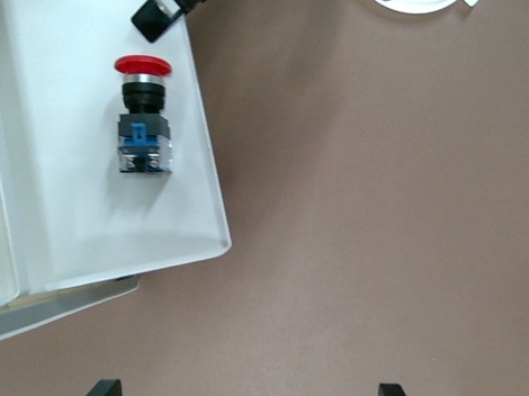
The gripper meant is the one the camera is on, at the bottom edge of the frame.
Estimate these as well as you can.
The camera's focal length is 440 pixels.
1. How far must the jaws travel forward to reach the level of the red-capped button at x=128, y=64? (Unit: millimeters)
152 mm
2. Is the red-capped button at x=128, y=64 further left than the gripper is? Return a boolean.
true
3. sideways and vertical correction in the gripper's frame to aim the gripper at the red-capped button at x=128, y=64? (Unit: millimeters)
93 mm to the left, 160 mm up
